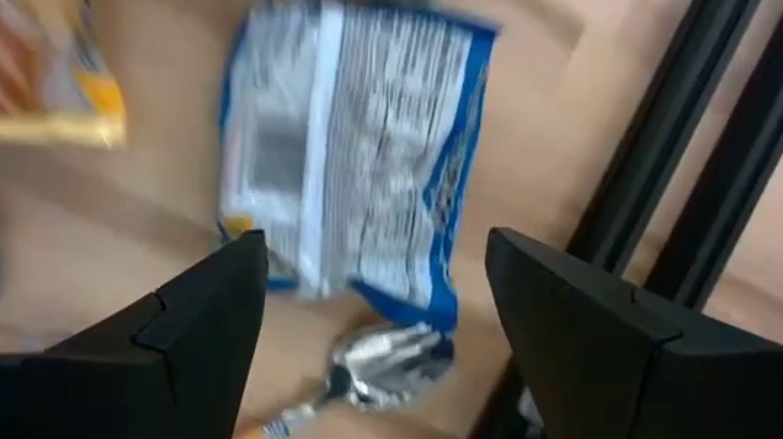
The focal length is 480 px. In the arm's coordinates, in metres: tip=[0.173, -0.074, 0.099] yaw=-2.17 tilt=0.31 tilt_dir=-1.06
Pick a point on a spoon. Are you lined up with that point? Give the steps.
Spoon: at (382, 361)
Spot straight below the gripper: (339, 204)
Error right in the image ~ 0.024 m
Error up in the image ~ -0.077 m
Image right, in the arm's axes = (cos(yaw), sin(yaw)) = (cos(-2.17), sin(-2.17)) = (-0.564, -0.826)
Image up, in the arm's axes = (-sin(yaw), cos(yaw)) = (0.826, -0.564)
Move = error right * image right + error up * image up = 0.024 * (-0.564, -0.826) + (-0.077) * (0.826, -0.564) = (-0.077, 0.024) m
New position = tip + move = (0.173, -0.074) + (-0.077, 0.024) = (0.096, -0.050) m
Length of the move = sqrt((-0.077)**2 + 0.024**2) = 0.081 m
Lined up (within 0.02 m)? 0.081 >= 0.02, so no
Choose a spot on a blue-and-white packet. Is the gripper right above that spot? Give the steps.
Blue-and-white packet: at (347, 141)
Spot straight below the gripper: (339, 204)
Error right in the image ~ 0.003 m
Error up in the image ~ 0.026 m
Image right, in the arm's axes = (cos(yaw), sin(yaw)) = (cos(-2.17), sin(-2.17)) = (-0.564, -0.826)
Image up, in the arm's axes = (-sin(yaw), cos(yaw)) = (0.826, -0.564)
Move = error right * image right + error up * image up = 0.003 * (-0.564, -0.826) + 0.026 * (0.826, -0.564) = (0.020, -0.017) m
New position = tip + move = (0.173, -0.074) + (0.020, -0.017) = (0.193, -0.091) m
Length of the move = sqrt(0.020**2 + (-0.017)**2) = 0.026 m
Lined up (within 0.02 m)? 0.026 >= 0.02, so no
